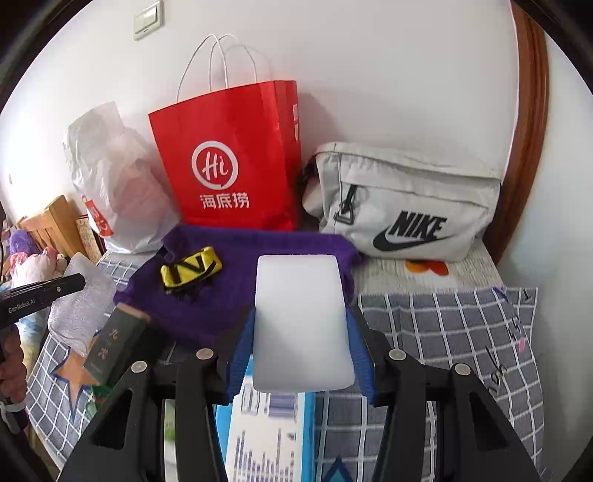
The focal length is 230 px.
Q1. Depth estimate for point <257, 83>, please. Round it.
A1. 0.24 m.

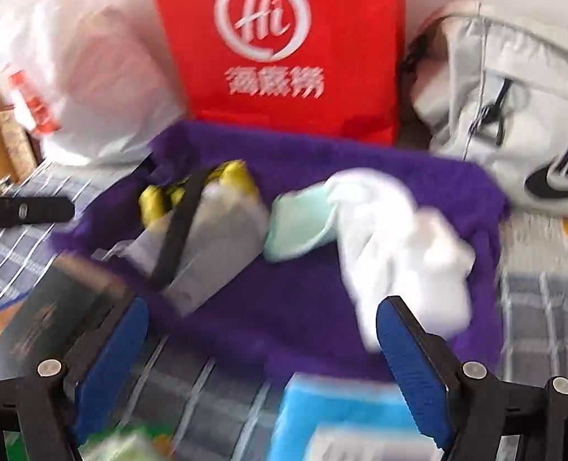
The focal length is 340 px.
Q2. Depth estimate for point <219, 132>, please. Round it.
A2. 0.35 m.

